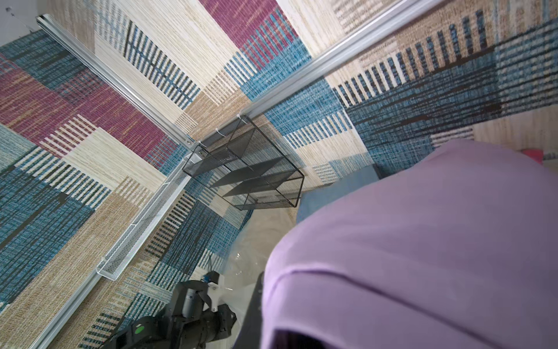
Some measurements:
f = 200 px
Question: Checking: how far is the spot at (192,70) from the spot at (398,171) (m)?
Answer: 0.642

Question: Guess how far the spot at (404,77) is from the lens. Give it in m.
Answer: 0.388

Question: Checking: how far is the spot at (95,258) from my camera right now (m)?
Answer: 0.611

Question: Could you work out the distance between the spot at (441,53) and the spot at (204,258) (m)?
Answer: 0.943

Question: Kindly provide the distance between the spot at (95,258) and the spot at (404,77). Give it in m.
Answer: 0.949

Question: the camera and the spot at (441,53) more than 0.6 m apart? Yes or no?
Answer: No.

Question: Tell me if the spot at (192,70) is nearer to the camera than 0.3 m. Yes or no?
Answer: No.

